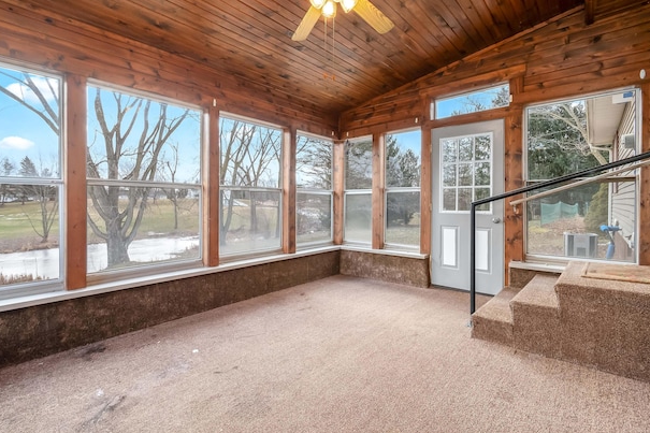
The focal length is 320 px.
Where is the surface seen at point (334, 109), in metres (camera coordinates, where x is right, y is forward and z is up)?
(0.16, 5.02, 1.71)

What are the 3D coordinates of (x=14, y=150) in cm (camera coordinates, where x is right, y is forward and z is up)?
(-237, 247, 50)

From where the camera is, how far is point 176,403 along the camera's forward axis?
1.87m

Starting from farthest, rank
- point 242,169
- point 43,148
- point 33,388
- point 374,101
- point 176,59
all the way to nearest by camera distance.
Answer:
point 374,101 → point 242,169 → point 176,59 → point 43,148 → point 33,388

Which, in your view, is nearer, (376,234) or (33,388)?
(33,388)

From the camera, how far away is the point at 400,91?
4.51 metres

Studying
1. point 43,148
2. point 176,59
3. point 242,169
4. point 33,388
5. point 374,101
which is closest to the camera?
point 33,388

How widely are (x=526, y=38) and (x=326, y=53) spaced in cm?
225

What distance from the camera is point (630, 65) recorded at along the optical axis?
293cm

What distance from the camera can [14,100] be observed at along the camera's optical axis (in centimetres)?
248

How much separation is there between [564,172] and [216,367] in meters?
3.81

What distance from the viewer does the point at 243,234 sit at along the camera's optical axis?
4.02m

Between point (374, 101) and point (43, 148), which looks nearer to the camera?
point (43, 148)

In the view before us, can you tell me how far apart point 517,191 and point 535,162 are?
1.27 meters

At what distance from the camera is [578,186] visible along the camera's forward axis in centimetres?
326

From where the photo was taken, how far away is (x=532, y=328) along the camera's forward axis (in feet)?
7.88

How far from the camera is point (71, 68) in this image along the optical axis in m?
2.60

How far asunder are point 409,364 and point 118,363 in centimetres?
210

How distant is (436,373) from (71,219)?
3.04m

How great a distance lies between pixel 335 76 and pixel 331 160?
1493 mm

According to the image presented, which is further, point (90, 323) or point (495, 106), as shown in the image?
point (495, 106)

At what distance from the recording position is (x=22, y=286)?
2.51m

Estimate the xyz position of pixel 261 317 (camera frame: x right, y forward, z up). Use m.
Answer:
(-0.64, 3.25, -1.02)
